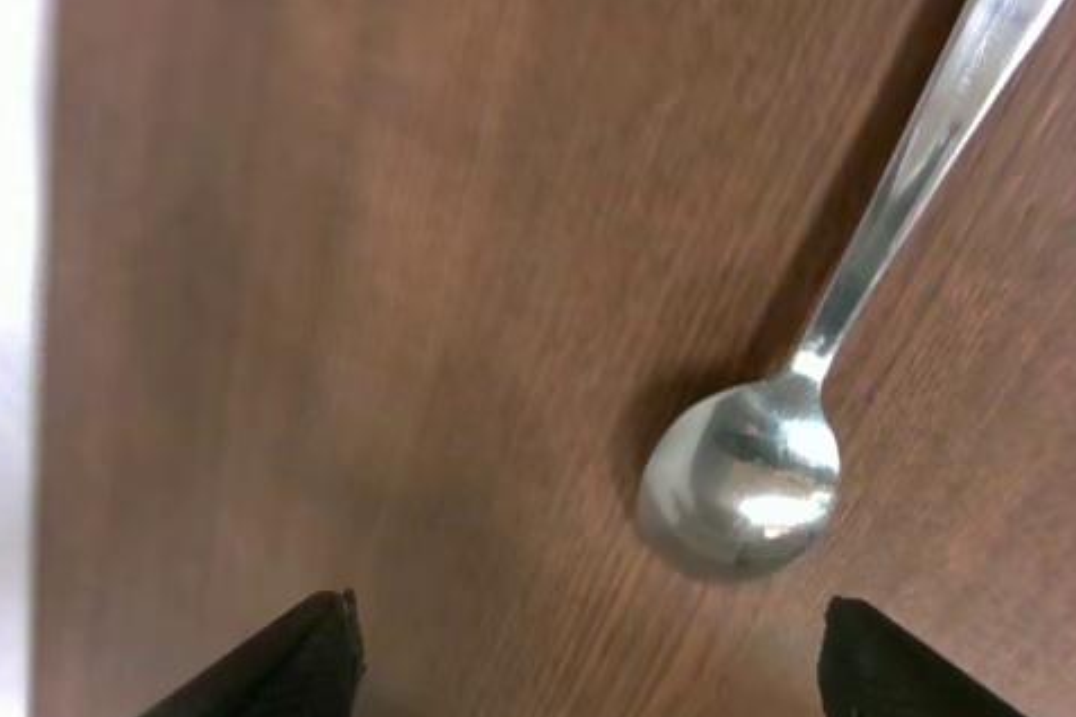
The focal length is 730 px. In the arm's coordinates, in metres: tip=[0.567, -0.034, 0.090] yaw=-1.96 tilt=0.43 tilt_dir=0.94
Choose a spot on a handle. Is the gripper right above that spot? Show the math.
Handle: at (998, 30)
Going straight down, the gripper lands at: (721, 424)
Offset right in the image ≈ 0.041 m
Offset up in the image ≈ 0.079 m
Image right, in the arm's axes = (cos(yaw), sin(yaw)) = (cos(-1.96), sin(-1.96)) = (-0.379, -0.925)
Image up, in the arm's axes = (-sin(yaw), cos(yaw)) = (0.925, -0.379)
Move = offset right * image right + offset up * image up = 0.041 * (-0.379, -0.925) + 0.079 * (0.925, -0.379) = (0.058, -0.068) m
Target = tip + move = (0.567, -0.034) + (0.058, -0.068) = (0.625, -0.102) m
Distance to move = sqrt(0.058^2 + (-0.068)^2) = 0.089 m
Lined up (within 0.02 m)? 0.089 >= 0.02, so no
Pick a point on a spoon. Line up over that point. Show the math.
Spoon: at (741, 474)
Going straight down, the gripper lands at: (721, 424)
Offset right in the image ≈ 0.004 m
Offset up in the image ≈ -0.012 m
Image right, in the arm's axes = (cos(yaw), sin(yaw)) = (cos(-1.96), sin(-1.96)) = (-0.379, -0.925)
Image up, in the arm's axes = (-sin(yaw), cos(yaw)) = (0.925, -0.379)
Move = offset right * image right + offset up * image up = 0.004 * (-0.379, -0.925) + (-0.012) * (0.925, -0.379) = (-0.013, 0.001) m
Target = tip + move = (0.567, -0.034) + (-0.013, 0.001) = (0.554, -0.033) m
Distance to move = sqrt((-0.013)^2 + 0.001^2) = 0.013 m
Lined up before moving (within 0.02 m)? 0.013 < 0.02, so yes
